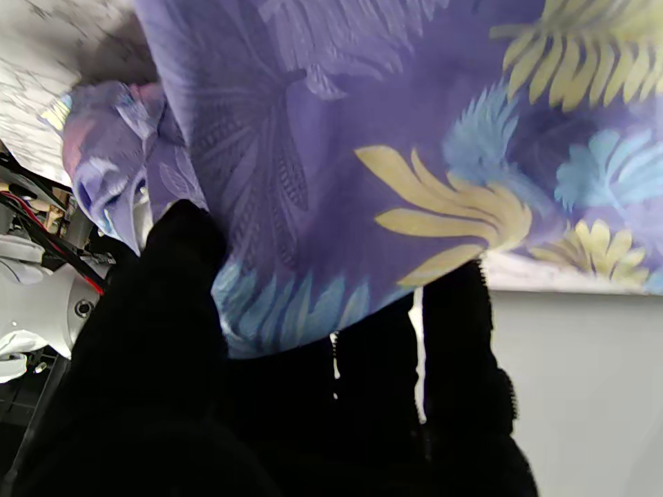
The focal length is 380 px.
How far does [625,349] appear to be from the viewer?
1.452 ft

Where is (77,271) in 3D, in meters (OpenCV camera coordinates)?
(-0.182, 0.016, 0.251)

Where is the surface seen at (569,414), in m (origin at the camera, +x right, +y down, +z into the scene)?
(0.267, 0.188, 0.446)

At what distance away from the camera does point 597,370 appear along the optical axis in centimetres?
45.1

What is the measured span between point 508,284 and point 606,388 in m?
0.17

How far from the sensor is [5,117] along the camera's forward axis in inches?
17.41

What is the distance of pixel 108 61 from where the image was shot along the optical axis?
0.906 feet

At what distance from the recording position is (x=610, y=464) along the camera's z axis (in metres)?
0.40

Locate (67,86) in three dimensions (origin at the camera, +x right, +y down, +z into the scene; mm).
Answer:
(-244, -150, 328)

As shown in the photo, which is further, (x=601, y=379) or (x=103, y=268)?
(x=601, y=379)

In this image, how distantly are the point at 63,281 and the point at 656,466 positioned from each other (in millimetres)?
538

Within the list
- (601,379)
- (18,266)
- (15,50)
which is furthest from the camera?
(601,379)

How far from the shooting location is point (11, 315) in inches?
8.97

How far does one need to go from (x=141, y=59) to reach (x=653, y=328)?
0.56 meters

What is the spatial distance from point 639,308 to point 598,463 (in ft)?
0.57

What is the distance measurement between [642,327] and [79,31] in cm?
59.6

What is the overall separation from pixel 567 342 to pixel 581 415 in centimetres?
9.0

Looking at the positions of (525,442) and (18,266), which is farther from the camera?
(525,442)

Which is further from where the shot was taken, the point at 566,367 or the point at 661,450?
the point at 566,367

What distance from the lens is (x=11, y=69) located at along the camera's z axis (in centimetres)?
32.4

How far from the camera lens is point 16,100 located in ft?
1.28

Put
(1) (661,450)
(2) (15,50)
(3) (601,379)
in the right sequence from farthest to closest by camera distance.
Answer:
(3) (601,379) → (1) (661,450) → (2) (15,50)

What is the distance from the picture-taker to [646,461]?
379mm
